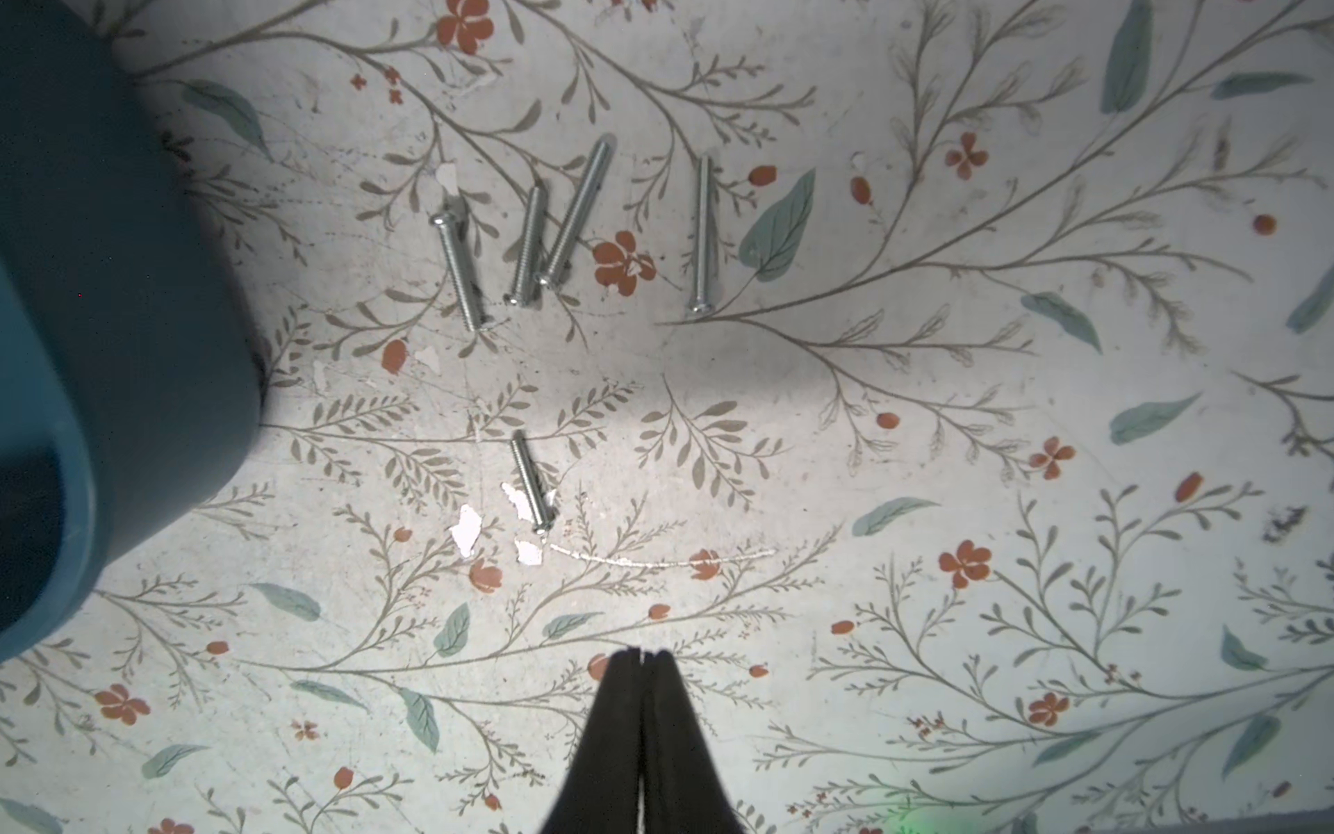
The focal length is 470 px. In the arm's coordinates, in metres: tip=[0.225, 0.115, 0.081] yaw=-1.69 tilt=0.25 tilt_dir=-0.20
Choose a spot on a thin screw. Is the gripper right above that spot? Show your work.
Thin screw: at (599, 158)
Spot straight below the gripper: (646, 509)
Offset right in the image ≈ -0.015 m
Offset up in the image ≈ 0.108 m
Image right, in the arm's axes = (cos(yaw), sin(yaw)) = (cos(-1.69), sin(-1.69)) = (-0.119, -0.993)
Image up, in the arm's axes = (-sin(yaw), cos(yaw)) = (0.993, -0.119)
Move = offset right × image right + offset up × image up = -0.015 × (-0.119, -0.993) + 0.108 × (0.993, -0.119) = (0.109, 0.002) m
Target = tip + move = (0.225, 0.115) + (0.109, 0.002) = (0.334, 0.117) m
Length of the move = √(0.109² + 0.002²) = 0.109 m
Lined up (within 0.02 m)? 0.109 ≥ 0.02, so no
